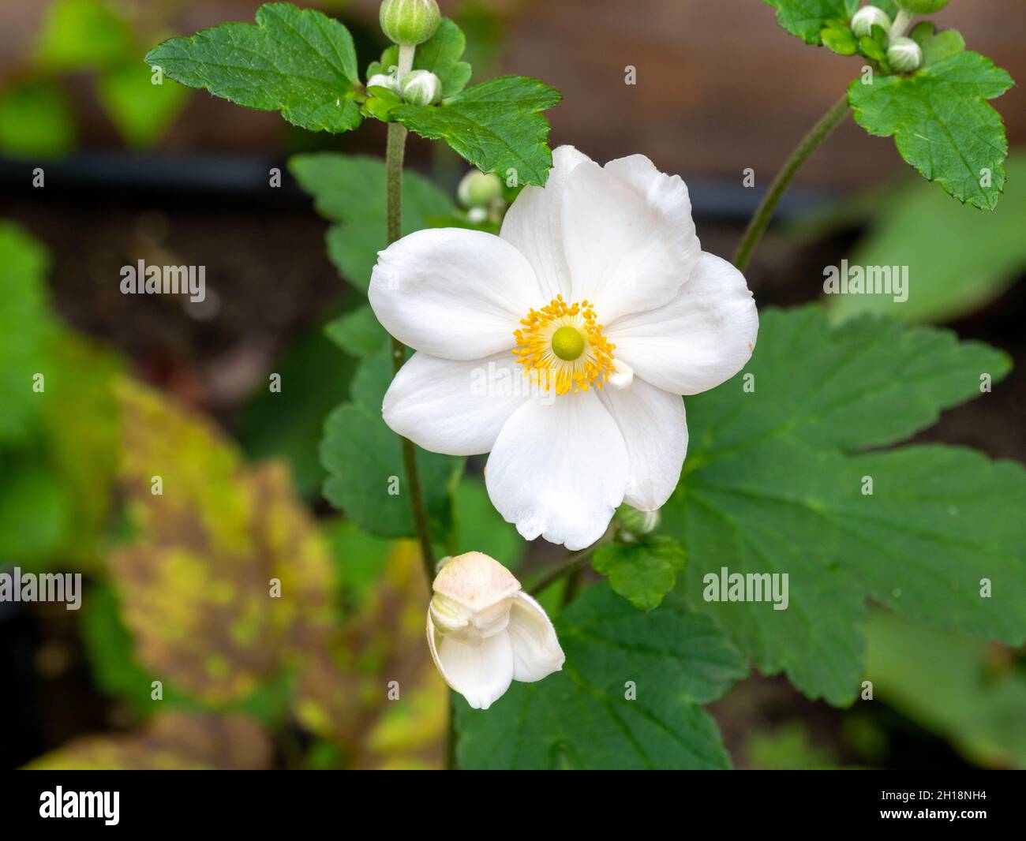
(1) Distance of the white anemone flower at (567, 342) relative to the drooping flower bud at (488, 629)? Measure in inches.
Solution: 2.2 inches
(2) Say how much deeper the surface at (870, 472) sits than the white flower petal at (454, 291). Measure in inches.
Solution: 2.8 inches
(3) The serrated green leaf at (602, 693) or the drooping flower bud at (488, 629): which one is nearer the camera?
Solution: the drooping flower bud
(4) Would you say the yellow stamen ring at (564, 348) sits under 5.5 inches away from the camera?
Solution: no
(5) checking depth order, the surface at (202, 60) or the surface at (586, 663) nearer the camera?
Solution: the surface at (202, 60)
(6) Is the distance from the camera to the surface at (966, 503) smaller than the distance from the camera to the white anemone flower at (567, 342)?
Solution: no
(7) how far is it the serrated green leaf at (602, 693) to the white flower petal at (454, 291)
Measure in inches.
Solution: 3.7 inches
